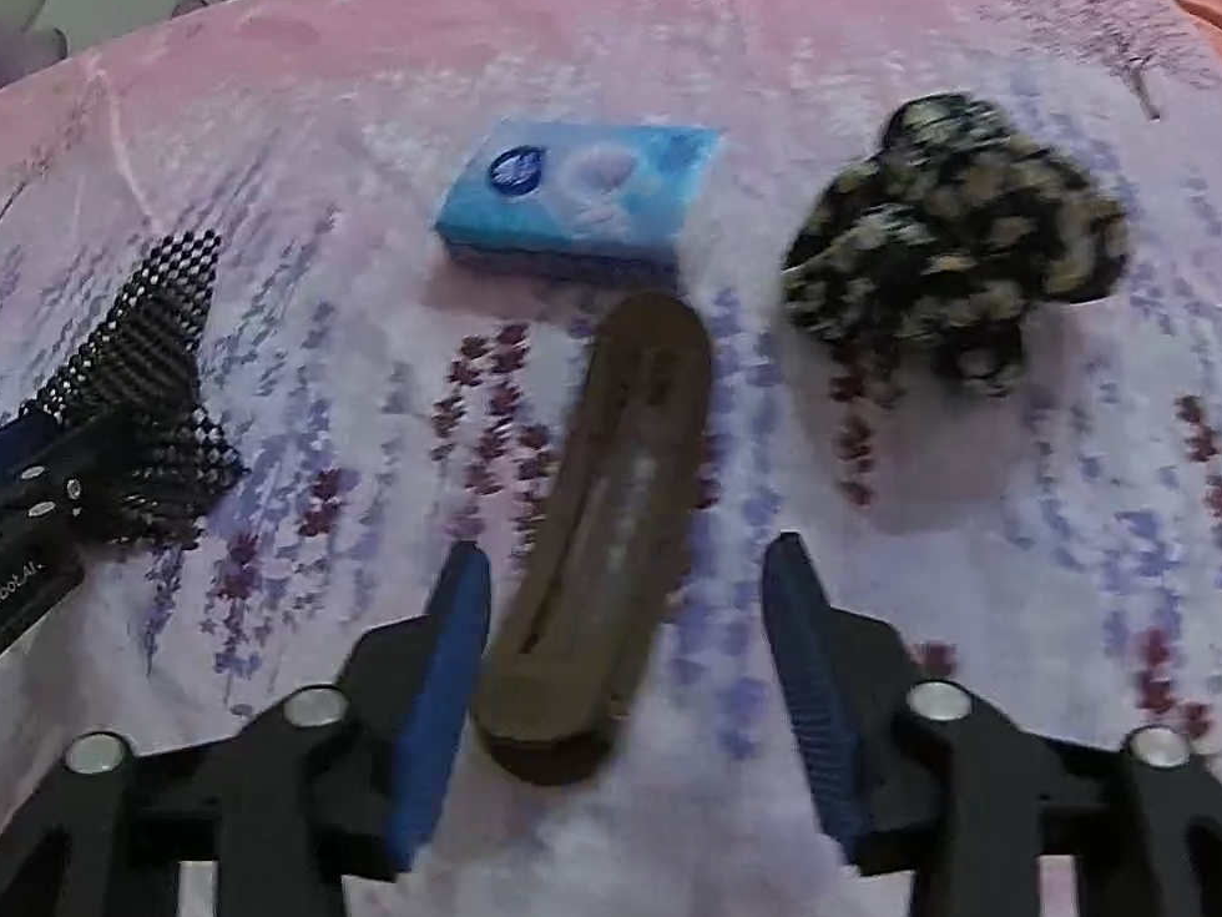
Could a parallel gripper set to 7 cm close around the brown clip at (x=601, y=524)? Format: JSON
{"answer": true}

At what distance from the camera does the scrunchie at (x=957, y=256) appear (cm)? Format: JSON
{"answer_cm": 14.3}

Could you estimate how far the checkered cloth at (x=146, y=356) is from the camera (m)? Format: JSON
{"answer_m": 0.212}

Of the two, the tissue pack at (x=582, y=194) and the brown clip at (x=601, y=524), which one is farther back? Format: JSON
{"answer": "tissue pack"}

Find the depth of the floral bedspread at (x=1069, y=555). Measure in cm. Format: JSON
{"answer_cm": 14.1}

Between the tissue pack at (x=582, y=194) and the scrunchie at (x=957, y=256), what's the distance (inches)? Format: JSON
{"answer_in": 3.9}

